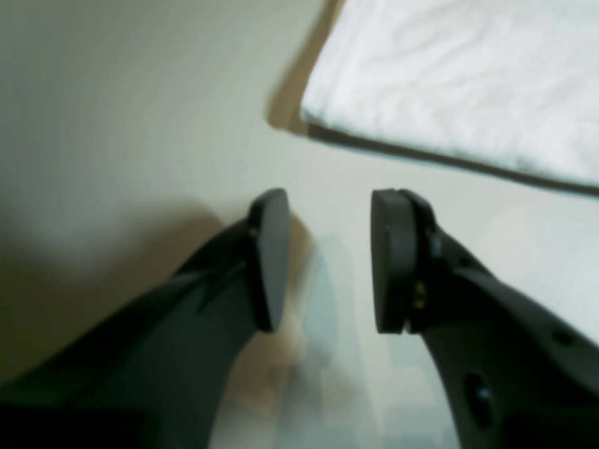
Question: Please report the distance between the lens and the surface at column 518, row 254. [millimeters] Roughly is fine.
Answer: 146 mm

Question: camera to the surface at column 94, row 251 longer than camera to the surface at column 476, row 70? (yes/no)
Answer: yes

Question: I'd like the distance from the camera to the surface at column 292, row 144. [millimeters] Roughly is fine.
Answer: 175 mm

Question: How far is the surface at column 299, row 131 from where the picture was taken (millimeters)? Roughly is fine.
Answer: 176 mm

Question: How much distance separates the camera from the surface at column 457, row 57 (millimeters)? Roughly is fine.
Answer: 164 mm

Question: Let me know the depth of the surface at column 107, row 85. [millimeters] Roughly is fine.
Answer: 205 mm

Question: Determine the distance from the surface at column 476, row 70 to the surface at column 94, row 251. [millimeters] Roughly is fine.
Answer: 217 mm

